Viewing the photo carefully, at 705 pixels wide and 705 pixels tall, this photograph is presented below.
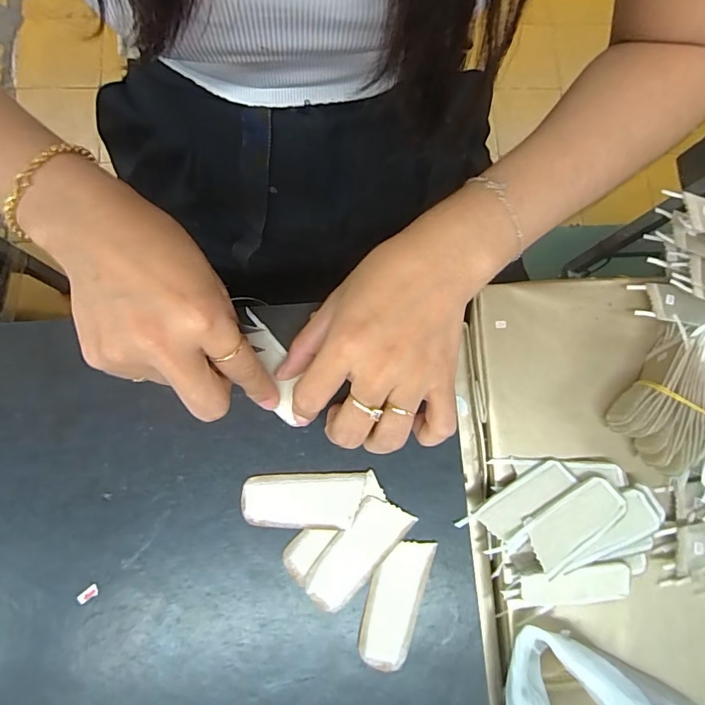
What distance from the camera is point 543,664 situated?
26.7cm

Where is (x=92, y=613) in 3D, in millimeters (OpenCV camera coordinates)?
(-146, 146, 250)

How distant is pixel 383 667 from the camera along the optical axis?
256 mm

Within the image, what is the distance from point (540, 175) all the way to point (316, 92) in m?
0.167

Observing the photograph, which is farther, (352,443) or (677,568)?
(677,568)

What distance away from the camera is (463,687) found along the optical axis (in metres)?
0.258

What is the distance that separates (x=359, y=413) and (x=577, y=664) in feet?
0.642

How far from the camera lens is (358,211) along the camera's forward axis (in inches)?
14.65

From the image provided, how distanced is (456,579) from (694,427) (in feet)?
0.586

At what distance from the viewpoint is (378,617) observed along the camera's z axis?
10.25 inches

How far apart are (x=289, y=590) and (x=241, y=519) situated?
1.98 inches

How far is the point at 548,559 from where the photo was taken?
0.864 ft

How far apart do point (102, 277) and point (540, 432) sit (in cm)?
28.2

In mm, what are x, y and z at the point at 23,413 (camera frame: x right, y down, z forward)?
(-197, 36, 267)

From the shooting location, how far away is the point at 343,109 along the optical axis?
1.078 ft

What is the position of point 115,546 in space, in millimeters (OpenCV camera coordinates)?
(-137, 113, 259)

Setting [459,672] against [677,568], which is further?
[677,568]

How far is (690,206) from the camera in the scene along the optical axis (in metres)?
0.296

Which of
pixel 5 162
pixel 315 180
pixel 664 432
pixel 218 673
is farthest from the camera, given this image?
pixel 315 180

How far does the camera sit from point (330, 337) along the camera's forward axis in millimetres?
231

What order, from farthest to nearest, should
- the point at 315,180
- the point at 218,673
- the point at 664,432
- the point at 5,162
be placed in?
the point at 315,180, the point at 664,432, the point at 218,673, the point at 5,162

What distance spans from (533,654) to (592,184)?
281 mm

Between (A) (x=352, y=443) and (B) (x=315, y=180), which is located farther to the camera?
(B) (x=315, y=180)
